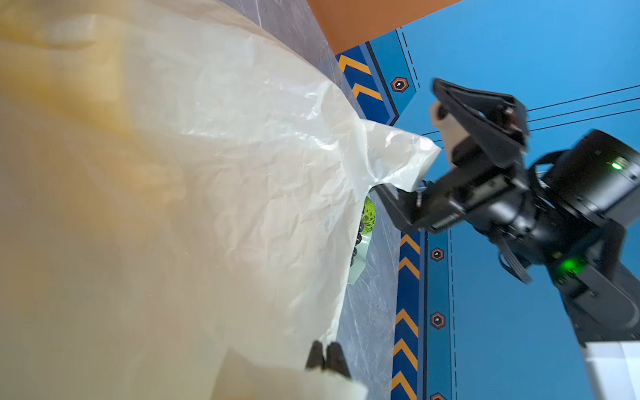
Input: Is it the spot at pixel <517, 104> or the spot at pixel <474, 341> that's farther from the camera? Reply in plain English.
Output: That would be the spot at pixel <474, 341>.
Input: Is it the spot at pixel <637, 125> or the spot at pixel <518, 4> that's farther from the camera? Reply in plain English.
Output: That would be the spot at pixel <637, 125>.
Input: Is it the spot at pixel <603, 326> or the spot at pixel <453, 259> that's farther from the camera? Reply in plain English.
Output: That would be the spot at pixel <453, 259>.
Input: distance camera the spot at pixel <397, 94>
Use cm. Reply in plain English.
Output: Approximately 76.5 centimeters.
Input: What's the as-the-crow-flies distance from the spot at pixel <397, 94> to the spot at pixel <637, 125> (cm)? Reply in plain English.
Output: approx 58.6 centimeters
Input: How much is the distance from the spot at pixel <474, 341> to the spot at pixel <603, 326> (cm)? Reply in plain English.
Output: About 63.3 centimeters, straight-line.
Input: How far does the spot at pixel <453, 259> sit from the spot at pixel <518, 4> (cm)? Reply in plain English.
Output: I'd say 65.8 centimeters.
